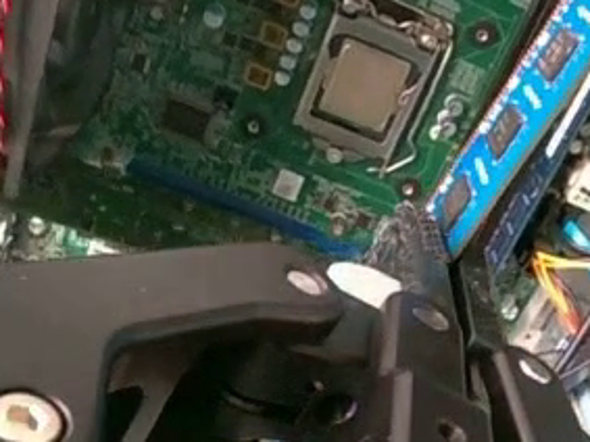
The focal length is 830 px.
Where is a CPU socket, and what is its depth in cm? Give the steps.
Location: (384, 53)
Opposite edges: (338, 147), (401, 2)
Size in pixels = √((401 - 338)² + (147 - 2)²) = 158 px
Actual size ≈ 6.5 cm
Depth = focal length × actual size / size in pixels = 830 × 6.5 / 158 = 34.1 cm
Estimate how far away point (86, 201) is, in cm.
32.6
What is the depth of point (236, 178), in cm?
37.4
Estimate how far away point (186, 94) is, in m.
0.35
